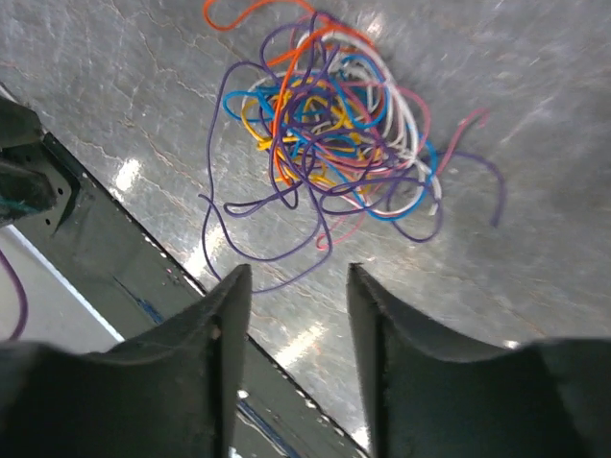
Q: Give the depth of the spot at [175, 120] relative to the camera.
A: around 26.0 cm
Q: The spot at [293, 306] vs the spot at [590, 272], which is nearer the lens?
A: the spot at [590, 272]
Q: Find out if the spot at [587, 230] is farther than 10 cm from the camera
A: yes
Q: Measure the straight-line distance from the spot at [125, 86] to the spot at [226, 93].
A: around 8.4 cm
